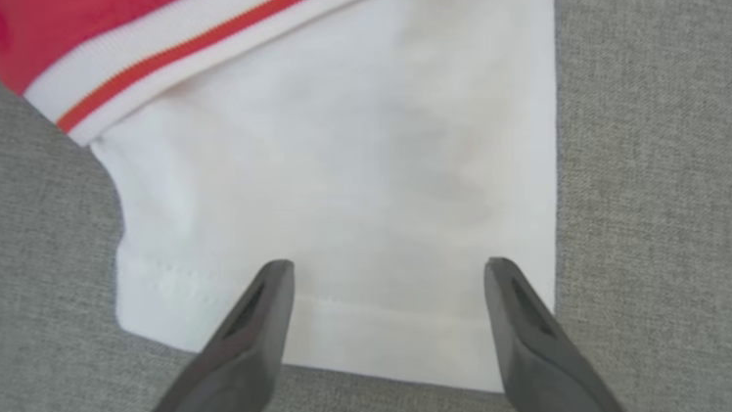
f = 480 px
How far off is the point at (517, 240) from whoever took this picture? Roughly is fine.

13 cm

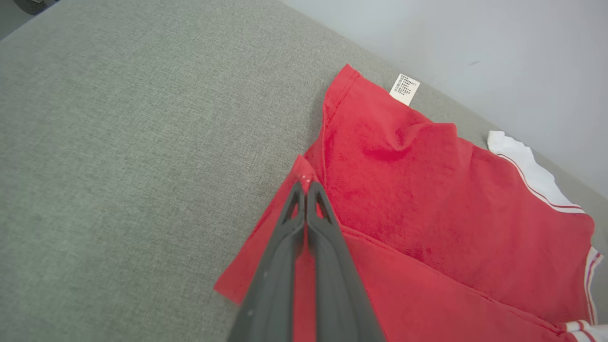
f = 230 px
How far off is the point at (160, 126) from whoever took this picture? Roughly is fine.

17 cm

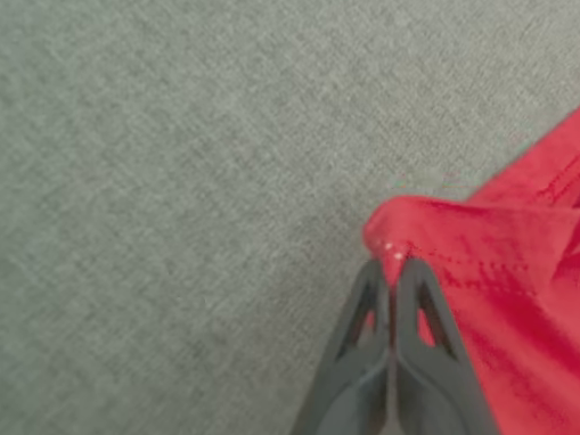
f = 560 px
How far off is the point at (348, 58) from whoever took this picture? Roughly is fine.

14 cm

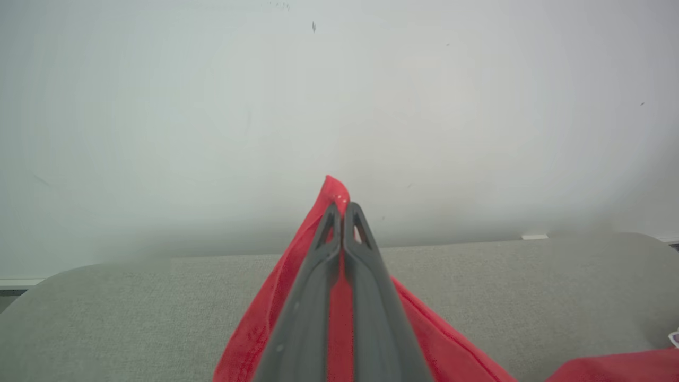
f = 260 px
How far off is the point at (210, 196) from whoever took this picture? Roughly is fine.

43 cm

